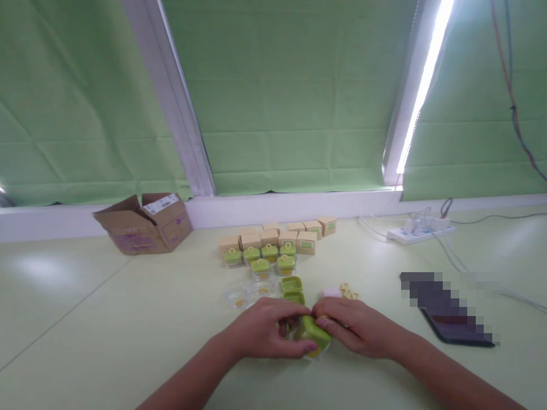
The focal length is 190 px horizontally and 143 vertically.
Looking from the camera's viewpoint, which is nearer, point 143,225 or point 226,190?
point 143,225

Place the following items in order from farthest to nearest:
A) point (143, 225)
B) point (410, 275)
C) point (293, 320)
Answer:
point (143, 225), point (410, 275), point (293, 320)

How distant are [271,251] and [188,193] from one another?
0.529 metres

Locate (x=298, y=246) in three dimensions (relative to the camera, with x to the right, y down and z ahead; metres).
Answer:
(0.072, 0.154, 0.510)

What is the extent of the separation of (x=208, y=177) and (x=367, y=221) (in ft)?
2.105

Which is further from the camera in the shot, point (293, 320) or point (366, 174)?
point (366, 174)

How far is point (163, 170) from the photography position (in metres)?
0.785

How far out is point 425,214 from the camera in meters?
0.537

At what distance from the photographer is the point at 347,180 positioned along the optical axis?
0.782 meters

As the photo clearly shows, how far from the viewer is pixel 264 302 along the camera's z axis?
0.267 meters

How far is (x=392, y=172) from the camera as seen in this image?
0.735m

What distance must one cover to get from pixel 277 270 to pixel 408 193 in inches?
24.76

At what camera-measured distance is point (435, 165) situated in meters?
0.631

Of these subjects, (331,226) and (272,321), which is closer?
(272,321)

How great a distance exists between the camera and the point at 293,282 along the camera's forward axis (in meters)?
0.395

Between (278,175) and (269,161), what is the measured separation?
0.080m

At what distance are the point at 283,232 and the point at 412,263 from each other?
0.361 metres

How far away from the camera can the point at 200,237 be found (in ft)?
2.027

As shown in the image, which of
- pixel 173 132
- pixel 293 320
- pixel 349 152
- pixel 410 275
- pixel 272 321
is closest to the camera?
pixel 272 321

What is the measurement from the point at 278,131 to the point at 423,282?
0.726 m

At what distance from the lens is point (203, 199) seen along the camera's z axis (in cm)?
75.4

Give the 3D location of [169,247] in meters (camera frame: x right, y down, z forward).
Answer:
(-0.322, 0.175, 0.603)

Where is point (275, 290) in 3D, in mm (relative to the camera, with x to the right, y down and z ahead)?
(5, 246, 397)
